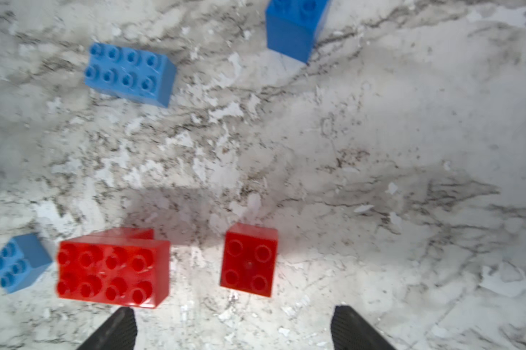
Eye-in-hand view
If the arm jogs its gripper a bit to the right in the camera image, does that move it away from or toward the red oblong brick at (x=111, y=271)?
Away from
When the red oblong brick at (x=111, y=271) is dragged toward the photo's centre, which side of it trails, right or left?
Left
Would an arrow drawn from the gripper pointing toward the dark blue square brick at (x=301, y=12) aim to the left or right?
Right
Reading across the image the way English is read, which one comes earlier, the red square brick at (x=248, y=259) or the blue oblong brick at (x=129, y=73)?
The blue oblong brick
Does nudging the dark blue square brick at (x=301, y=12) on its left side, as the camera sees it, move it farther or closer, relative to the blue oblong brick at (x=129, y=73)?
Farther
